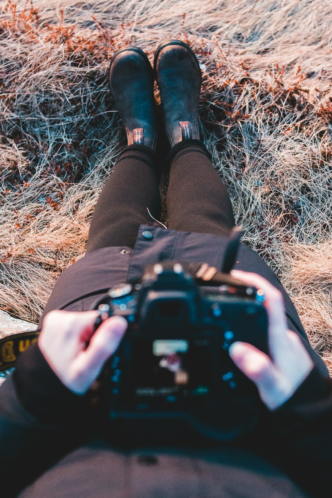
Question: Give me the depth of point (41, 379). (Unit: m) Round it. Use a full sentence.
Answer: Seen from the camera, point (41, 379) lies at a depth of 0.34 m.

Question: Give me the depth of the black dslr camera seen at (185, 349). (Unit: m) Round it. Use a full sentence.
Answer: Seen from the camera, the black dslr camera seen at (185, 349) lies at a depth of 0.34 m.

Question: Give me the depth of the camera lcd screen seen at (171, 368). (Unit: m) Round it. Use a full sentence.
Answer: Seen from the camera, the camera lcd screen seen at (171, 368) lies at a depth of 0.35 m.

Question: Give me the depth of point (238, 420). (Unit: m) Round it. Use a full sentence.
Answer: Seen from the camera, point (238, 420) lies at a depth of 0.36 m.

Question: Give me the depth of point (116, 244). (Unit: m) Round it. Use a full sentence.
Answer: Seen from the camera, point (116, 244) lies at a depth of 0.50 m.

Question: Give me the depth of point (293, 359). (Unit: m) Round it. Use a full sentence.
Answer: Seen from the camera, point (293, 359) lies at a depth of 0.34 m.

